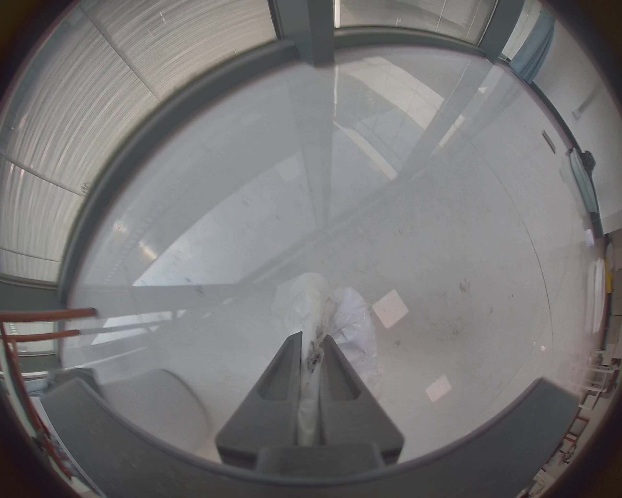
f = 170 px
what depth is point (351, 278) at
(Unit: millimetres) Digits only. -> 203
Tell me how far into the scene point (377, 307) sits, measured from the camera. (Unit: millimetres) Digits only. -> 190
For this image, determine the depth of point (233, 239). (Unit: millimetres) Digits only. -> 237
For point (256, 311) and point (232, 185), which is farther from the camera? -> point (232, 185)
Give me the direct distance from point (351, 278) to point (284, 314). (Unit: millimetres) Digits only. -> 101
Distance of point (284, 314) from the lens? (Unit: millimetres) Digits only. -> 218
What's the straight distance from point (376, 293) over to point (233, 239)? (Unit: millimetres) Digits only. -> 212
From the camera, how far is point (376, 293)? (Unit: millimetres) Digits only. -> 195
